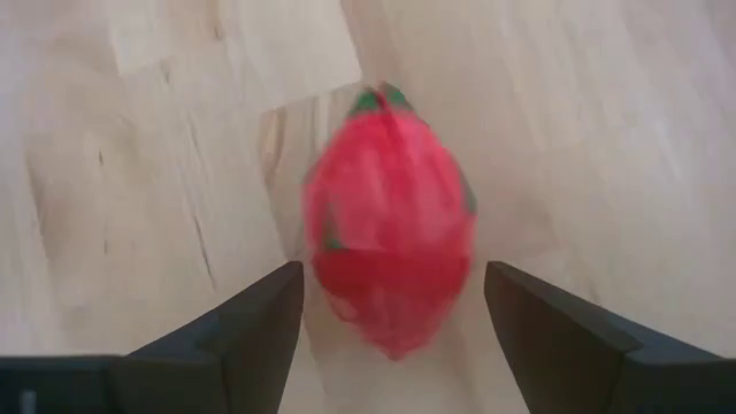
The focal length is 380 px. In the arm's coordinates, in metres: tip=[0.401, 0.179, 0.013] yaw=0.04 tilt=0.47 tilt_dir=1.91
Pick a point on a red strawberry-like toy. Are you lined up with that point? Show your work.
Red strawberry-like toy: at (389, 219)
Spot straight below the gripper: (402, 273)
Gap right in the image ≈ -0.002 m
Gap up in the image ≈ 0.015 m
Image right, in the arm's axes = (cos(yaw), sin(yaw)) = (cos(0.04), sin(0.04)) = (0.999, 0.040)
Image up, in the arm's axes = (-sin(yaw), cos(yaw)) = (-0.040, 0.999)
Move = gap right × image right + gap up × image up = -0.002 × (0.999, 0.040) + 0.015 × (-0.040, 0.999) = (-0.003, 0.015) m
Target = tip + move = (0.401, 0.179) + (-0.003, 0.015) = (0.398, 0.194) m
Length of the move = √((-0.003)² + 0.015²) = 0.015 m
Lined up (within 0.02 m)? 0.015 < 0.02, so yes
